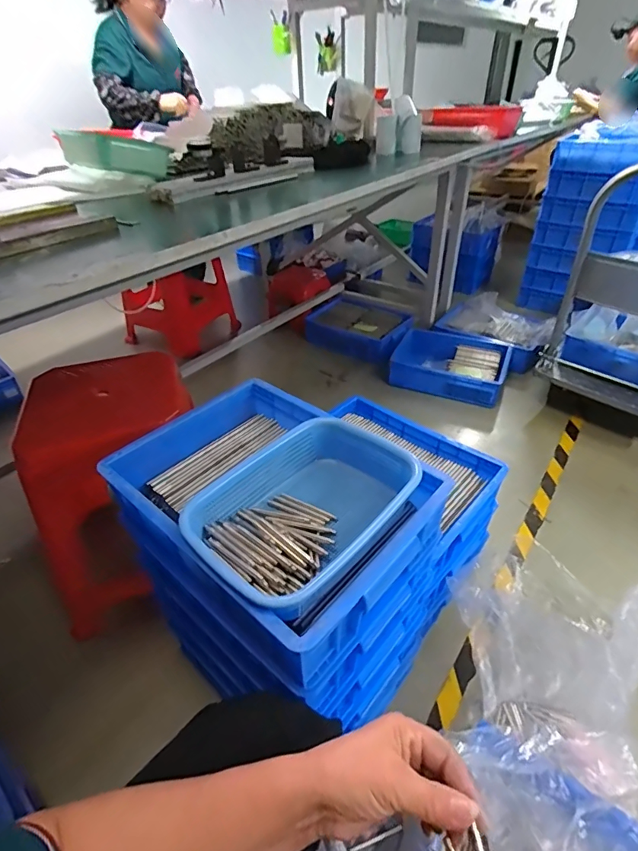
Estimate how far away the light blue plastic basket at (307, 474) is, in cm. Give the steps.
Endpoints: (372, 433), (226, 583)
Actual size ≈ 28.0 cm
Size in the image = √((372 − 226)² + (583 − 433)²) = 209 px
Focal length ≈ 450 px
Depth = focal length × actual size ÷ size in the image = 450 × 28.0 ÷ 209 = 60.3 cm
